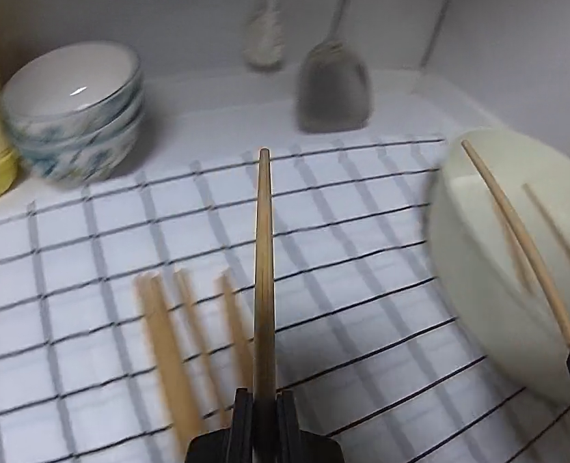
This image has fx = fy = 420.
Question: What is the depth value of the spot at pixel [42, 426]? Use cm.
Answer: 19.5 cm

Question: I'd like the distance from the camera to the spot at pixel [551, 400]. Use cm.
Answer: 26.9 cm

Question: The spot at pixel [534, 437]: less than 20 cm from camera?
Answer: no

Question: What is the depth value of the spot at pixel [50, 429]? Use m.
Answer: 0.196 m

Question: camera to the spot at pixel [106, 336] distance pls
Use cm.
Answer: 24.5 cm

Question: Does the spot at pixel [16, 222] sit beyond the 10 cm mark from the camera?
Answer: yes

